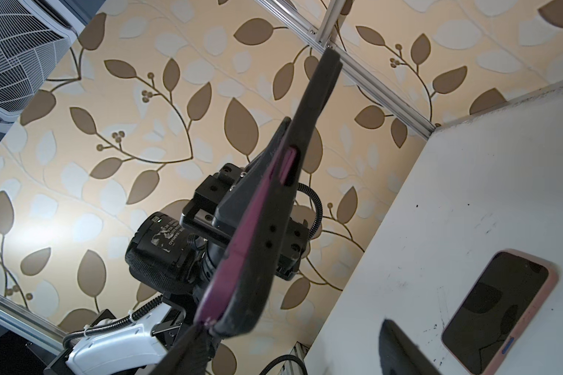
Question: From the wrist camera's view, which side of the pink-cased phone near 551,281 faces toward the gripper: right or left?
Answer: Left.

Question: Poking the pink-cased phone near 551,281 so it moves toward the image's vertical centre line: right or left side?
Answer: Right.

